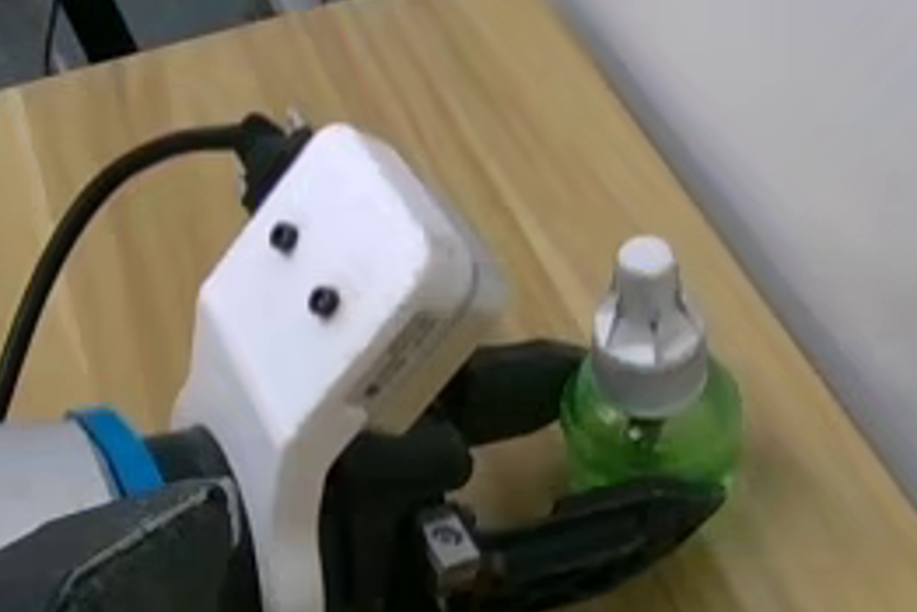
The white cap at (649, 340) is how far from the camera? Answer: It's about 30.4 cm away.
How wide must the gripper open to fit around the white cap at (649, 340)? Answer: Probably around 2.3 cm.
